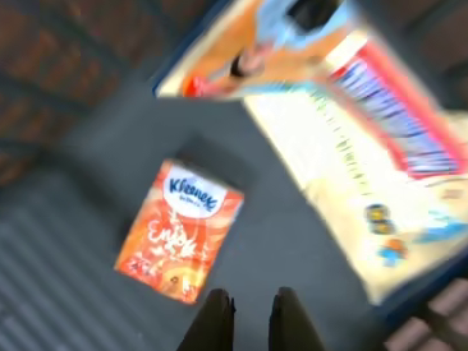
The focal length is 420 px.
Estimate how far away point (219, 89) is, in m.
0.214
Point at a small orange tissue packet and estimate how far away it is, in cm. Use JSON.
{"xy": [191, 206], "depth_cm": 24.2}
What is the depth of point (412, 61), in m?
0.256
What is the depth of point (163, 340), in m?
0.276
